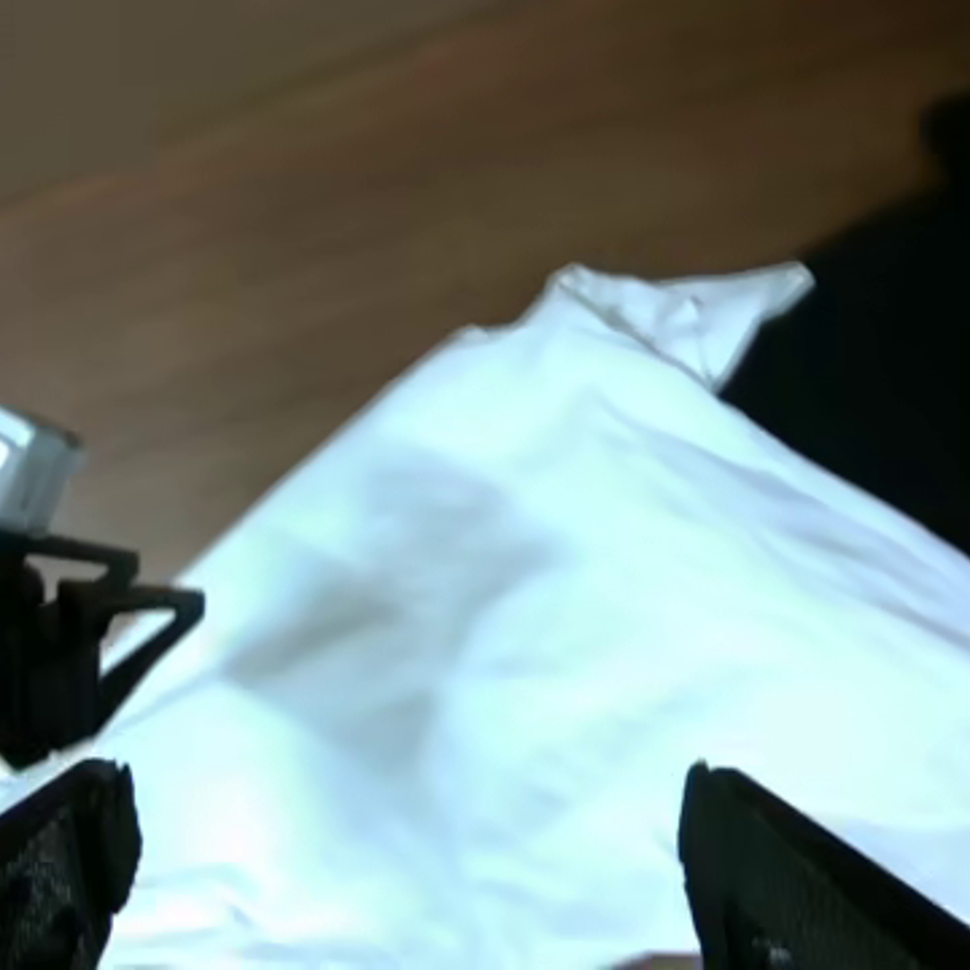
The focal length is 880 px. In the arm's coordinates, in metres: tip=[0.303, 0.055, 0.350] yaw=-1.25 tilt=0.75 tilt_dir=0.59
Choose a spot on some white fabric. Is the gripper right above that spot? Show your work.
White fabric: at (631, 621)
Spot straight below the gripper: (586, 759)
Error right in the picture ≈ 0.025 m
Error up in the picture ≈ 0.066 m
Picture right, in the arm's axes = (cos(yaw), sin(yaw)) = (cos(-1.25), sin(-1.25)) = (0.315, -0.949)
Picture up, in the arm's axes = (-sin(yaw), cos(yaw)) = (0.949, 0.315)
Move = error right · picture right + error up · picture up = 0.025 · (0.315, -0.949) + 0.066 · (0.949, 0.315) = (0.071, -0.003) m
New position = tip + move = (0.303, 0.055) + (0.071, -0.003) = (0.374, 0.052) m
Distance to move = √(0.071² + (-0.003)²) = 0.071 m
Lined up (within 0.02 m)? 0.071 ≥ 0.02, so no
